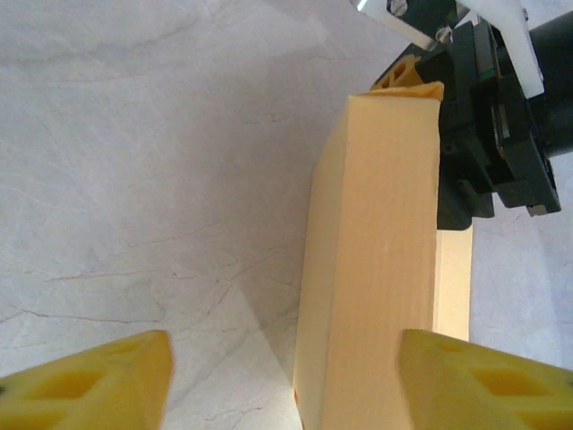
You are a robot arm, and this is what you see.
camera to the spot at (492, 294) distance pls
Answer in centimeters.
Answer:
33.9cm
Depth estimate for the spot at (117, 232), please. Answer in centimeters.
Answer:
18.0cm
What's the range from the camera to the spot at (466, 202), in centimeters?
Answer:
17.0cm
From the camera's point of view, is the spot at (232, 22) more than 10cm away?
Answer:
yes
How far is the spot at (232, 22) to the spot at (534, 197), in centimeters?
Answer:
19.6cm
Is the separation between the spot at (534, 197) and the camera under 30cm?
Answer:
yes
